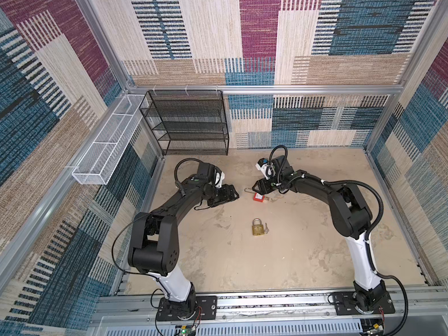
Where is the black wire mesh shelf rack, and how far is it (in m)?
(183, 122), 1.127 m
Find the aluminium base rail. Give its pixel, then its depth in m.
(307, 312), 0.732 m
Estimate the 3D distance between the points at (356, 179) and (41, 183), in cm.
120.5
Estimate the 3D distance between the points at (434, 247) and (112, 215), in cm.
124.4
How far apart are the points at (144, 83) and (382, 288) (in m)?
1.183
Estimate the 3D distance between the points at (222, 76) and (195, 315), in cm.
92.1
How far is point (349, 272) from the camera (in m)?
0.816
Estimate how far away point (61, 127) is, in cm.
63.8
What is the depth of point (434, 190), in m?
0.819
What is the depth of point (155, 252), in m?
0.467
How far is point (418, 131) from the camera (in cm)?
89.7
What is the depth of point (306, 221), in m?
0.949
